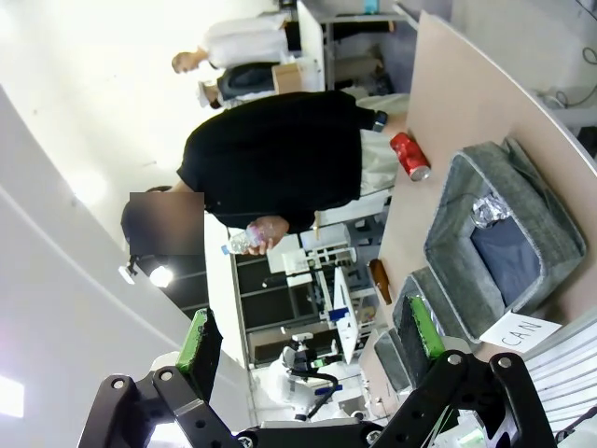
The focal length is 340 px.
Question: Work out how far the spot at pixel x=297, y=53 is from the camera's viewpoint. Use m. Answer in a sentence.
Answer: It's about 2.55 m away.

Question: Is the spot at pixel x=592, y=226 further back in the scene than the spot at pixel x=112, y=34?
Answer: no

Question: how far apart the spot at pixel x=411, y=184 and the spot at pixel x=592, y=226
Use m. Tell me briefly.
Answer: Estimated: 0.58 m.

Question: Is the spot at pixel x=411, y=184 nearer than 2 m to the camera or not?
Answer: yes

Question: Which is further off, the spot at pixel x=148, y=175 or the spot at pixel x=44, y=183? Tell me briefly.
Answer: Looks like the spot at pixel x=148, y=175.

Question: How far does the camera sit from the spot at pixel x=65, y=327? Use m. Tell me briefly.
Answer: 1.79 m.

